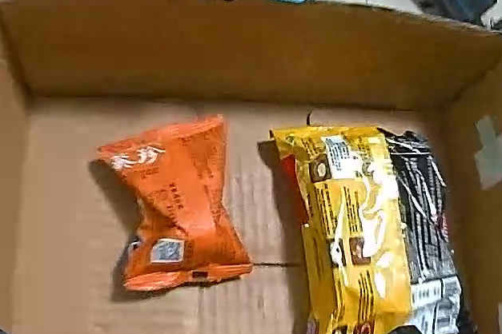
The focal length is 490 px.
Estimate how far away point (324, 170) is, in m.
0.270
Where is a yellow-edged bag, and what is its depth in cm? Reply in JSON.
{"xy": [340, 168], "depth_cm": 26.9}
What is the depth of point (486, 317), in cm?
27.1
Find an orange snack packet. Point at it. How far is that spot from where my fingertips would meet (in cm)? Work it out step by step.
Where the fingertips would meet: at (197, 321), depth ≈ 13.1 cm
Orange snack packet: at (175, 165), depth ≈ 26.5 cm
Forward = object depth - fingertip depth = 26.5 - 13.1 = 13.4 cm
Right of the fingertips ≈ -1.2 cm
Down from the fingertips ≈ -5.0 cm
Total distance = √(forward² + right² + down²) = √(13.4² + (-1.2)² + (-5.0)²) = 14.4 cm
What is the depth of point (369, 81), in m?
0.291
